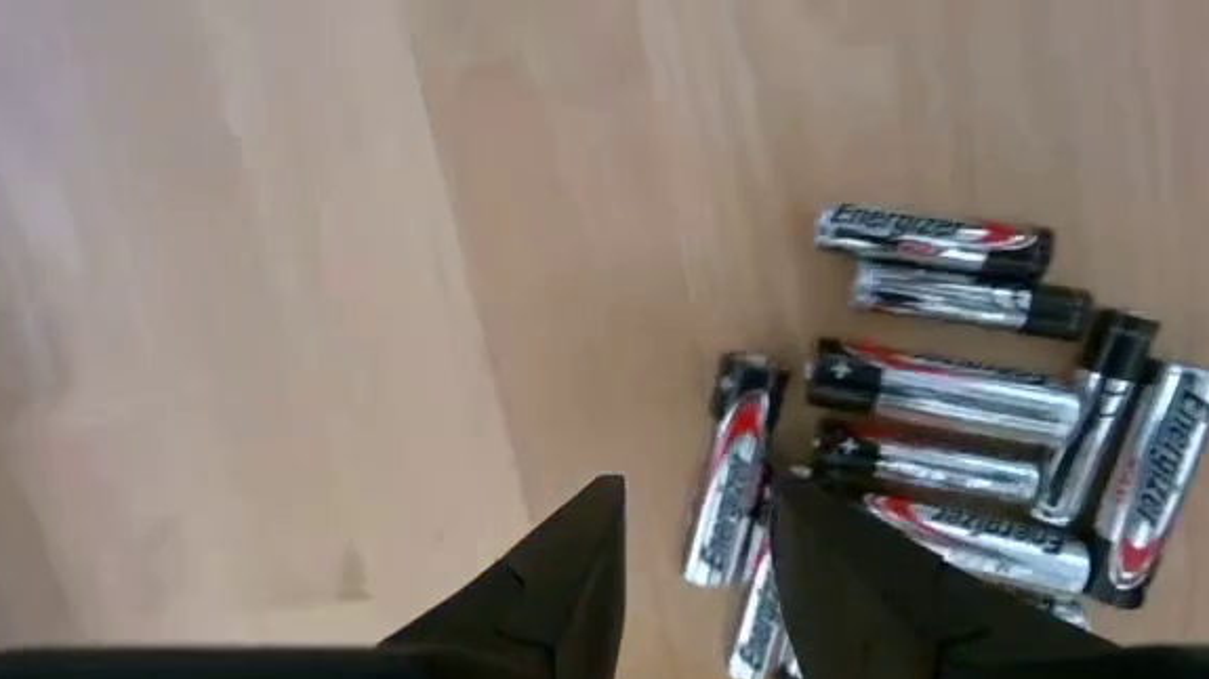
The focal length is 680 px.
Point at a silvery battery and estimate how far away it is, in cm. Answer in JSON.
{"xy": [1184, 396], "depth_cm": 12.1}
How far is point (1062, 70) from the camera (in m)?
0.124
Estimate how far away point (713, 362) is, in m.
0.145
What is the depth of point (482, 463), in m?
0.157
